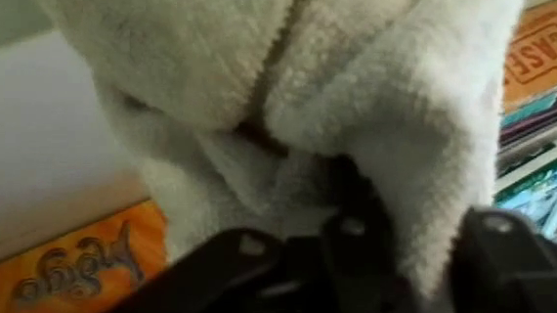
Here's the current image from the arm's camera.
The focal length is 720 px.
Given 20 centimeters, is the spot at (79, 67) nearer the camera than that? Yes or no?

No.

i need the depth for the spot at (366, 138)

12.3 centimeters, roughly.

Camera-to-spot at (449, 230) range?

Somewhere near 12.3 centimeters.

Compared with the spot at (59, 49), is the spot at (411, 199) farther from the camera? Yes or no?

No.

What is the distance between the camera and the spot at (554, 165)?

Looks like 42.5 centimeters.

